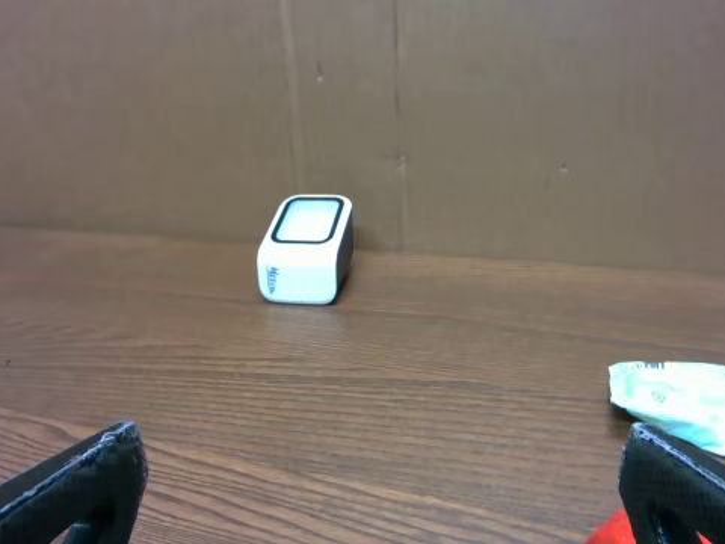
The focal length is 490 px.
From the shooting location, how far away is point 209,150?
0.708 meters

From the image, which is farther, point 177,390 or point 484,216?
point 484,216

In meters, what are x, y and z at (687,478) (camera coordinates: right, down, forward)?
(0.050, 0.032, 0.073)

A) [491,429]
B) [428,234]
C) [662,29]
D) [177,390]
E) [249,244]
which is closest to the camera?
[491,429]

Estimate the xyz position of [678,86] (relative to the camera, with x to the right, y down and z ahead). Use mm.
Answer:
(326, -191, 488)

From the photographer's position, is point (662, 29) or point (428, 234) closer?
point (662, 29)

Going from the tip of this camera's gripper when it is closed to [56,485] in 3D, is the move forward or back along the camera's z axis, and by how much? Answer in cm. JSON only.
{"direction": "back", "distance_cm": 2.3}

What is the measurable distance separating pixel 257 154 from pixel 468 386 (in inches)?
17.66

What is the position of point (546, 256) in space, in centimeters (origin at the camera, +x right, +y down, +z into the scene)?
(23.1, -2.0, 60.5)

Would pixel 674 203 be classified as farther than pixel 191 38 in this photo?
No

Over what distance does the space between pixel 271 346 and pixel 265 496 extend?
0.176 meters

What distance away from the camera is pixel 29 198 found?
0.875 metres

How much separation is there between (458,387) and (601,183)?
0.316 metres

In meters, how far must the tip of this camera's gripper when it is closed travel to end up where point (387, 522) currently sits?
0.228

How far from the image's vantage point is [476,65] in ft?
1.788

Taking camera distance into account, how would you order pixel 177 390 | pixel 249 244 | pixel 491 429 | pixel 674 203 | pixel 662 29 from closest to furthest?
pixel 491 429 → pixel 177 390 → pixel 662 29 → pixel 674 203 → pixel 249 244

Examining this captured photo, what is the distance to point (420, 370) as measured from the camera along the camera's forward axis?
42.3cm

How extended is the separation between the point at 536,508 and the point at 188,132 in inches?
25.43

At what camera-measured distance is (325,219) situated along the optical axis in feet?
1.848

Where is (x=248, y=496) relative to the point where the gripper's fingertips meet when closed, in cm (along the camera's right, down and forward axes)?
(-7.6, 10.9, 22.2)

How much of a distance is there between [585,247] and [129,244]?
0.651 metres

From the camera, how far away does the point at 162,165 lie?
747 mm

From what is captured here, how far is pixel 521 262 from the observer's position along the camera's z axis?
61.0cm

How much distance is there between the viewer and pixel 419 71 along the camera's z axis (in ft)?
1.864

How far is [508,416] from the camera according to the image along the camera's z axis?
0.365 metres

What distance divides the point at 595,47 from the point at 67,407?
604 millimetres

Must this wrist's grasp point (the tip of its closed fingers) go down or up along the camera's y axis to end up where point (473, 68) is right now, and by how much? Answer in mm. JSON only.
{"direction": "up", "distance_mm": 264}
